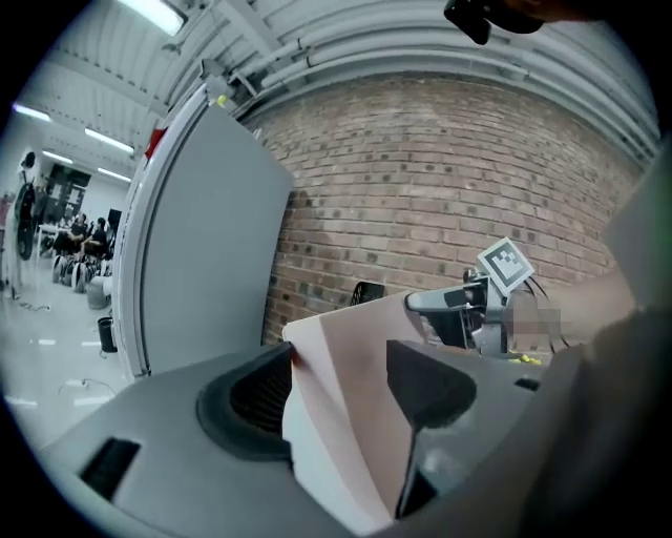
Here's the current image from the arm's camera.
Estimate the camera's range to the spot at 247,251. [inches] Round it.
22 inches
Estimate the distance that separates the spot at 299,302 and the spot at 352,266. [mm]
291 millimetres
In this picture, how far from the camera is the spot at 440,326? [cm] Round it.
22 centimetres
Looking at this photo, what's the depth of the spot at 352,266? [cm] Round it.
63 centimetres
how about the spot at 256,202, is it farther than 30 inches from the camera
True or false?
false
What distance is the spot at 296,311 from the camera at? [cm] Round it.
70 centimetres
